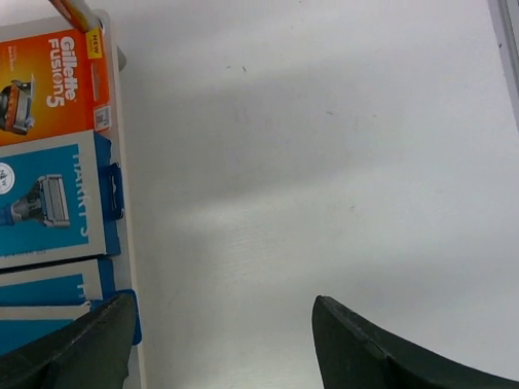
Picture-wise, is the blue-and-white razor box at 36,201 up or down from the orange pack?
Down

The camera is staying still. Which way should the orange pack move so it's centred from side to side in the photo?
Right

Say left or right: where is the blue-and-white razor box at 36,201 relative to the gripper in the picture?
Left

